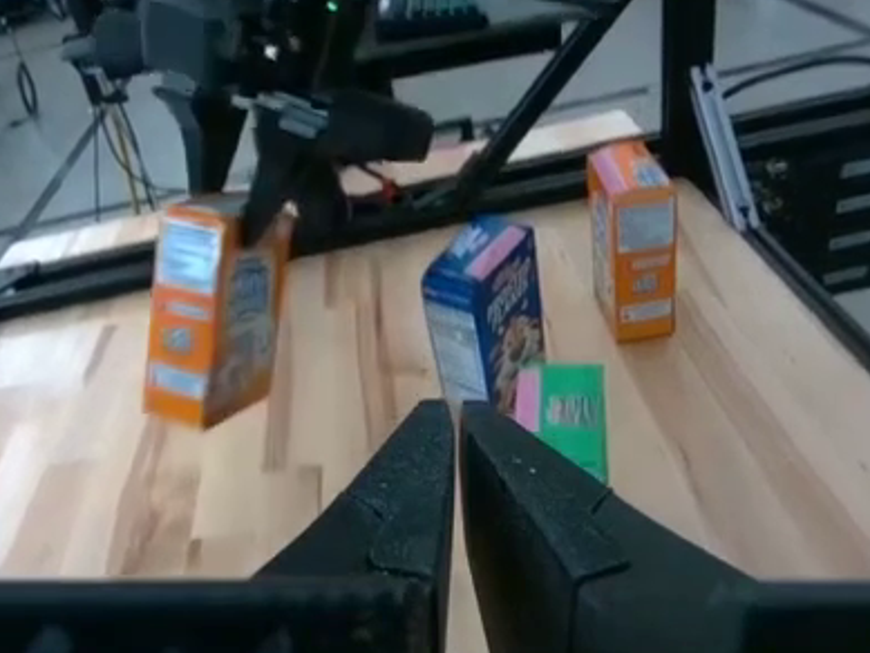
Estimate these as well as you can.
How much jaw opening does the orange cereal box @ (215, 307) require?
=> Roughly 78 mm.
What's the physical length of the orange cereal box @ (215, 307)?
=> It's about 133 mm long.
What is the distance between the camera and the blue box @ (479, 278)?
=> Close to 425 mm.
